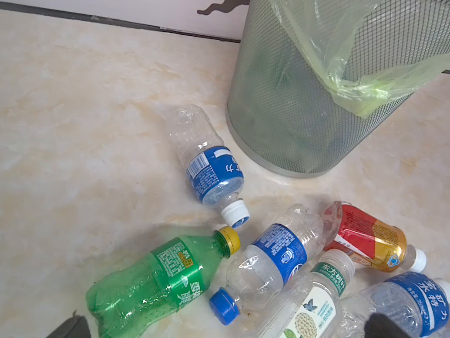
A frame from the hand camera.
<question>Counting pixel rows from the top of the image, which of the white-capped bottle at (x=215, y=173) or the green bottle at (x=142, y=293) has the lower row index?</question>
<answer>the white-capped bottle</answer>
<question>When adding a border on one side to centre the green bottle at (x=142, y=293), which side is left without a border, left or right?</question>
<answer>right</answer>
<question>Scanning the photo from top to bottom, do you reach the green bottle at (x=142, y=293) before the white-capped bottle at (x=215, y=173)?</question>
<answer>no</answer>
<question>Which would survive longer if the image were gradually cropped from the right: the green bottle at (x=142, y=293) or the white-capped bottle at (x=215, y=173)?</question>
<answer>the green bottle</answer>
